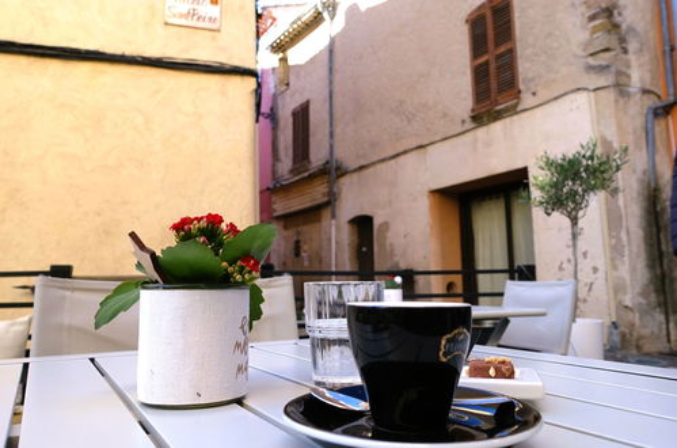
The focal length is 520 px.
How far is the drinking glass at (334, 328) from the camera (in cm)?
81.3
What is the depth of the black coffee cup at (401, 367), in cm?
48.7
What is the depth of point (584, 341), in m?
4.047
